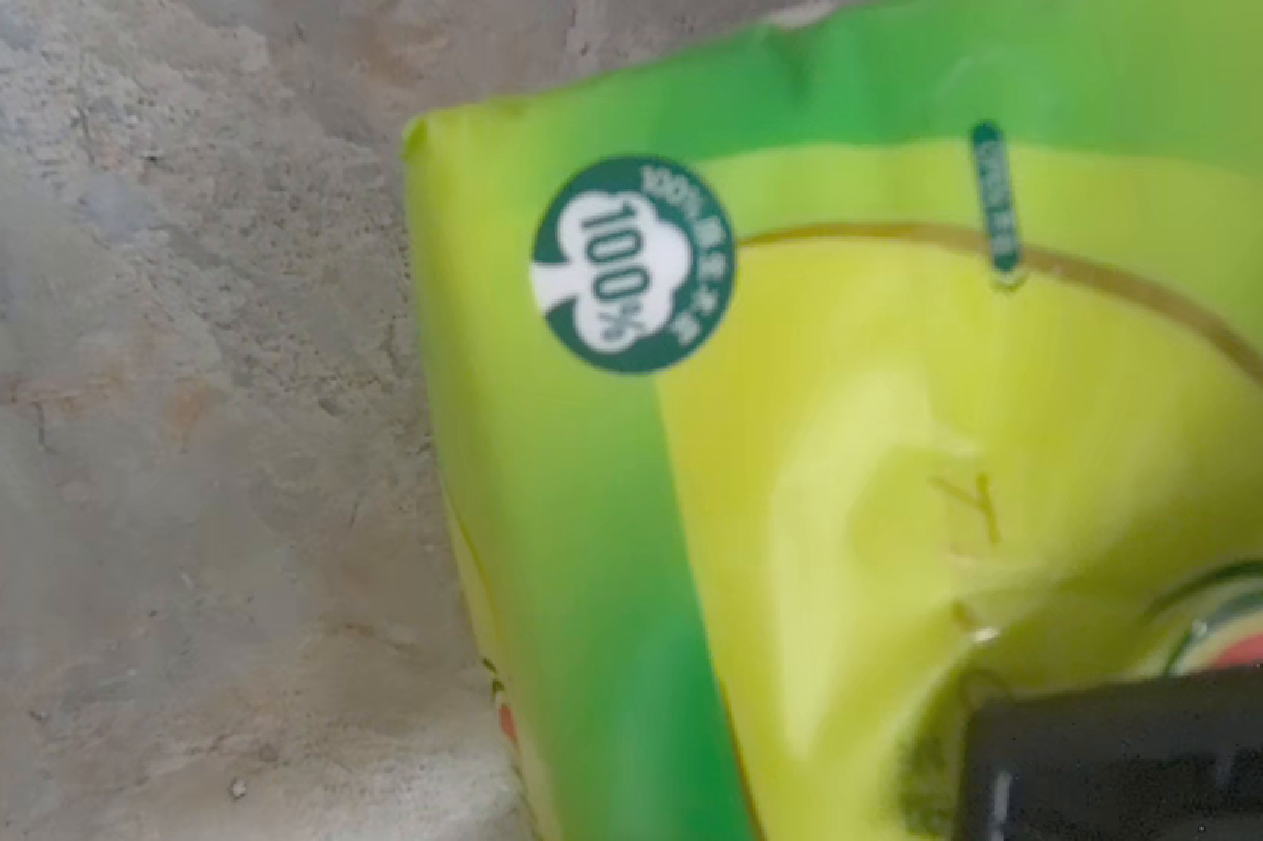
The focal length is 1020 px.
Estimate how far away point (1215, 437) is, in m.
0.089
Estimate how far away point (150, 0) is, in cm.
12.0
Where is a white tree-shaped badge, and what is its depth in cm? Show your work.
Position in the image: (628, 260)
Opposite edges: (535, 236), (730, 292)
Size in the image = sqrt((730 - 535)^2 + (292 - 236)^2) = 203 px
Real size: about 1.8 cm
Depth = focal length * real size / size in the image = 1020 * 1.8 / 203 = 9.0 cm
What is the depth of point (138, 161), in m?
0.120
